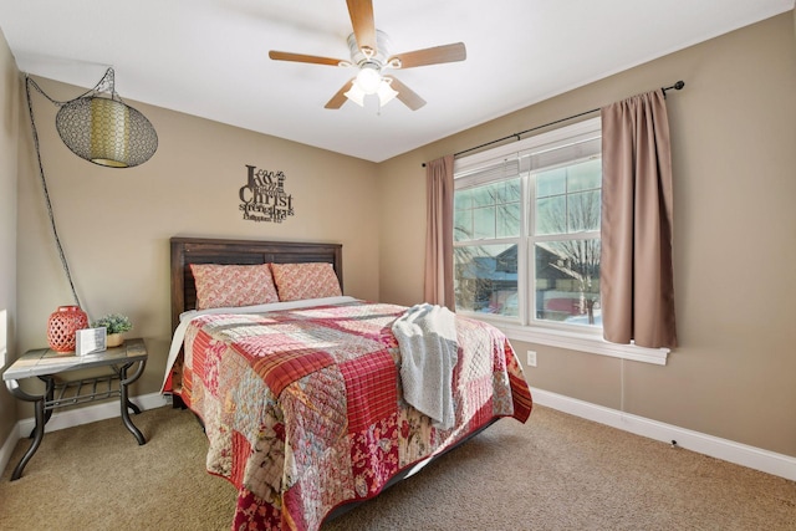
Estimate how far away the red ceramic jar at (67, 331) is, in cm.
210.2
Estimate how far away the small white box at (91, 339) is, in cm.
209.6
